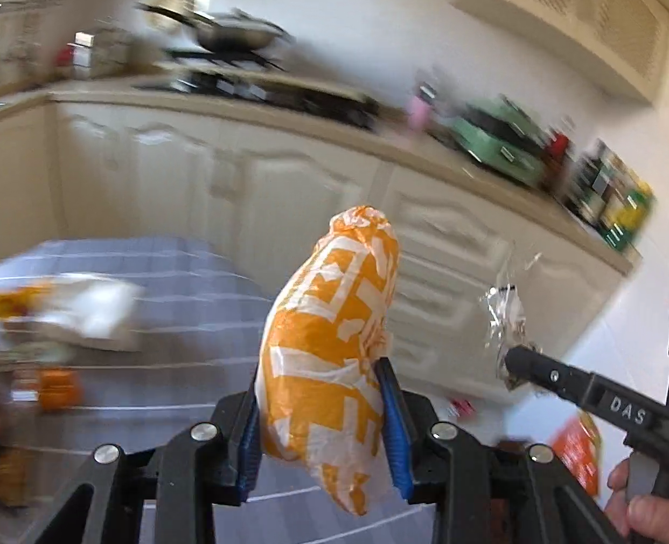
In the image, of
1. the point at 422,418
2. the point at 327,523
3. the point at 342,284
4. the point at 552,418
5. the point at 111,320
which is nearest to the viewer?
the point at 422,418

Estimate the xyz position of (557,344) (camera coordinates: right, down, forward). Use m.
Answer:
(0.750, 0.232, 0.912)

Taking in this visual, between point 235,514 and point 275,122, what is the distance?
0.77m

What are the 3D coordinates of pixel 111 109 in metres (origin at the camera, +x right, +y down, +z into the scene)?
(-0.679, -0.514, 0.762)

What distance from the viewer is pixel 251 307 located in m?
0.31

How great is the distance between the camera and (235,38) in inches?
32.45

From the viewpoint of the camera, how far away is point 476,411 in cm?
115.9

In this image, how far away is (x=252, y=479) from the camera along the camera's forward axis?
0.07 meters

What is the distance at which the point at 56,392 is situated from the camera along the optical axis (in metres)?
0.17

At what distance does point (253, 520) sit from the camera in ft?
0.53

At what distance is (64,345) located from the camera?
8.22 inches

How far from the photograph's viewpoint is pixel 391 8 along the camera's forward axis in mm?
940

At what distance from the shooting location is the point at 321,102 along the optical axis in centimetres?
94.1

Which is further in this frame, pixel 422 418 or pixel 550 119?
pixel 550 119

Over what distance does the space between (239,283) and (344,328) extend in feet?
0.84

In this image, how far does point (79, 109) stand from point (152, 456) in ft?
4.04

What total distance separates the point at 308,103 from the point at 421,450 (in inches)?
39.72

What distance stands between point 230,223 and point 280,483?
2.705 feet

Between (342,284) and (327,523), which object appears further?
(327,523)

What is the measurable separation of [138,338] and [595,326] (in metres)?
1.18

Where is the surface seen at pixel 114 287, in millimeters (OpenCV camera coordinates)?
(-173, 10, 220)

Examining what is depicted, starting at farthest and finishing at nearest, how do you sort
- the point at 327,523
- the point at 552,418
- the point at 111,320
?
the point at 552,418 > the point at 111,320 > the point at 327,523
